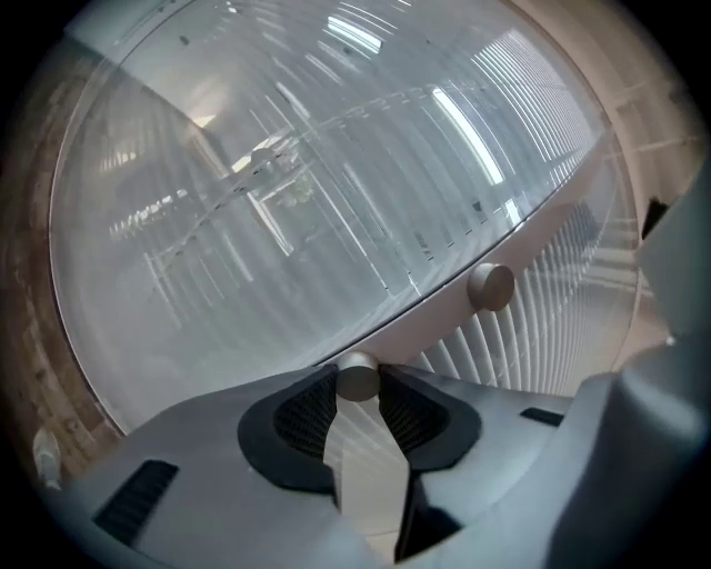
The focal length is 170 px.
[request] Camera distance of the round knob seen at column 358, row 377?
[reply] It's roughly 9.2 cm from the lens.
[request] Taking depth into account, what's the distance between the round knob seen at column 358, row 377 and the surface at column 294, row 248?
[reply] The distance is about 9.6 cm.
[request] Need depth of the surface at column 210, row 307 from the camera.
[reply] 11.7 cm.
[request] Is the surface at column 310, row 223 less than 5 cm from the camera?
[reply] No.
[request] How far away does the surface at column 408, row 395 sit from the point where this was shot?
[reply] 7.0 cm or so.
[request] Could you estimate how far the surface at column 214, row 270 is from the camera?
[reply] Roughly 11.3 cm.
